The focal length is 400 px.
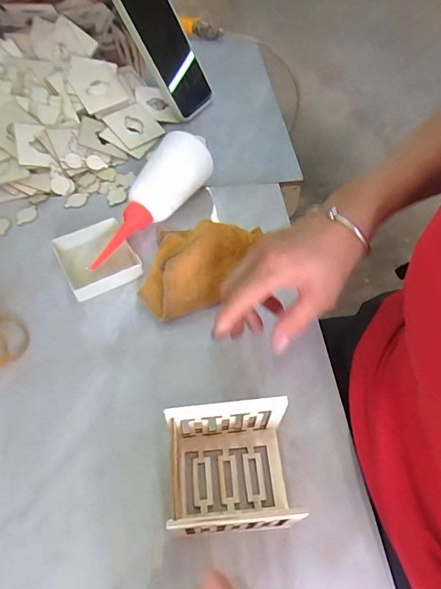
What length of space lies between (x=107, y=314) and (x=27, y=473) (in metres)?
0.147

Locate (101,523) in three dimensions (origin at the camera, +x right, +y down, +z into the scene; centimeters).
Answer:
(-8.4, 16.1, 28.6)

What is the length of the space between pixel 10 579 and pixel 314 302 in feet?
0.904

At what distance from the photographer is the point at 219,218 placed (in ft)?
1.528

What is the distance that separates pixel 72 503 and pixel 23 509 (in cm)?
3.4

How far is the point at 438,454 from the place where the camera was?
8.83 inches

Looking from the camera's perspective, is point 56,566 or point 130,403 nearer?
point 56,566

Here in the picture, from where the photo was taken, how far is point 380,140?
176.7 centimetres

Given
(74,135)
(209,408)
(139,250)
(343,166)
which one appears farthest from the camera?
(343,166)

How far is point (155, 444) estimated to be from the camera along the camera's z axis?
12.46 inches

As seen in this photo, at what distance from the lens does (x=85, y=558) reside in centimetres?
27.3

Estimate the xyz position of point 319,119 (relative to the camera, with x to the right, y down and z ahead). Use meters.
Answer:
(0.384, -0.680, 1.573)

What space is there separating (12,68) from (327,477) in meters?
0.628

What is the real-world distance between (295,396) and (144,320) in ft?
0.500

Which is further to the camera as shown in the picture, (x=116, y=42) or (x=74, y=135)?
(x=116, y=42)

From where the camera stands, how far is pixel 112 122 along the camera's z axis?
1.810 feet

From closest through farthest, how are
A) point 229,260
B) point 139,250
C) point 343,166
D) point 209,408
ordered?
point 209,408
point 229,260
point 139,250
point 343,166

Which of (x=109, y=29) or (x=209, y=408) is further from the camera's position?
(x=109, y=29)

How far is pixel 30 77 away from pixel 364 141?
1.510m

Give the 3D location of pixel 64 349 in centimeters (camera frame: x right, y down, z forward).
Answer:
(-14.1, 4.9, 36.4)

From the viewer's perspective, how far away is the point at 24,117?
515 millimetres

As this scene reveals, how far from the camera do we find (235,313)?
0.309m

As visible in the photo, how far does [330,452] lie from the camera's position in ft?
1.024
